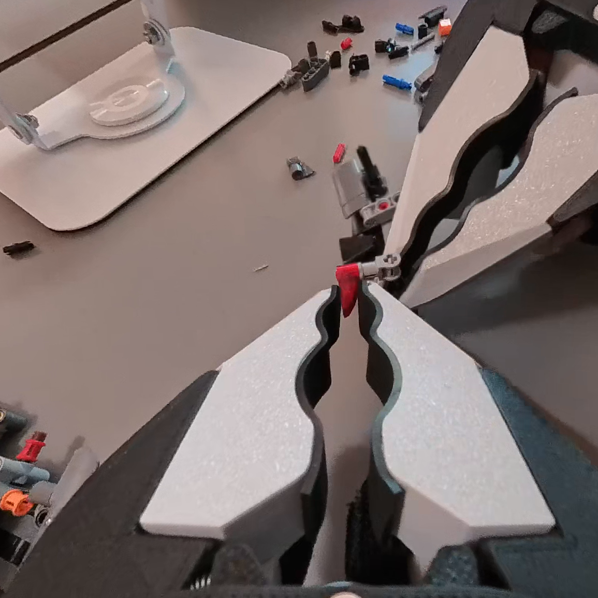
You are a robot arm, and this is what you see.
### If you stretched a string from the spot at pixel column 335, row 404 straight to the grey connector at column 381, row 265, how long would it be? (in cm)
6.8 cm

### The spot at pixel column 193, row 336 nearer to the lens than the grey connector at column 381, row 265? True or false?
false

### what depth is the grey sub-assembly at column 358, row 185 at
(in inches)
7.9 in

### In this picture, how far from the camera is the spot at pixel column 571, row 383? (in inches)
6.3 in

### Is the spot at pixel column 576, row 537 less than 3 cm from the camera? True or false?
false

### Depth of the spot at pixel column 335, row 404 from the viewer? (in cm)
18.1 cm

